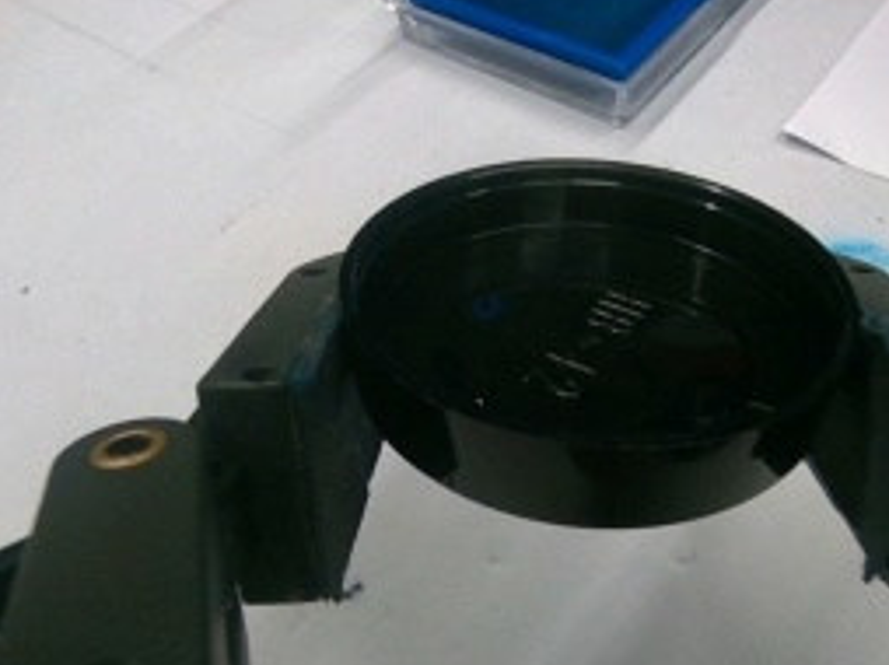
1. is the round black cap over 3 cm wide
yep
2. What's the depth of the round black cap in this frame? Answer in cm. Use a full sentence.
The range from the camera to the round black cap is 9.6 cm.
